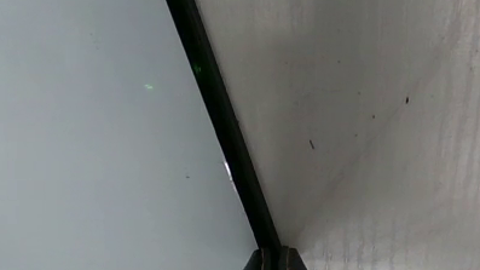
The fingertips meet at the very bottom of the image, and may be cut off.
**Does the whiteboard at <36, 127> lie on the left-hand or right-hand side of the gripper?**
left

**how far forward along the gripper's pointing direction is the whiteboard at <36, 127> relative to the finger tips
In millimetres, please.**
33 millimetres

